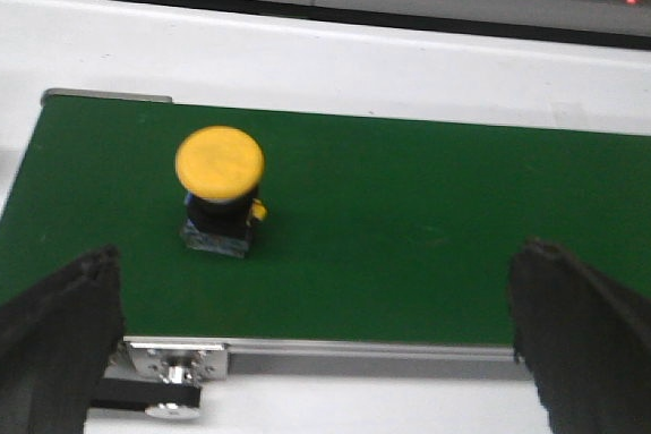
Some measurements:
[request] How wide should I open the fingers to get around the yellow button seen at <220, 160>? (in mm)
[reply] It measures about 38 mm.
